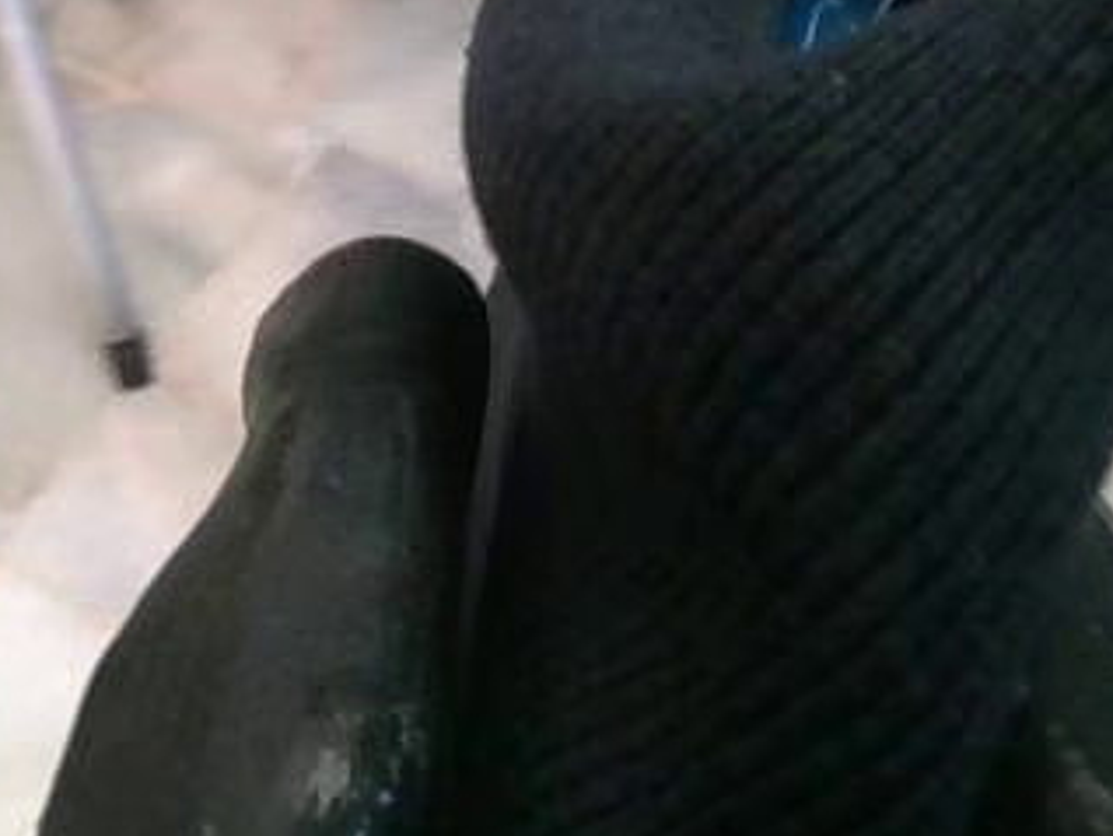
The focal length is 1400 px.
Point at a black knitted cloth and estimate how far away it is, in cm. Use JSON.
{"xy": [845, 292], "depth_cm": 5.3}
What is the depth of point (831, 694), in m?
0.054
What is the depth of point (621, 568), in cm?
6.0
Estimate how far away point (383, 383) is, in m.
0.075
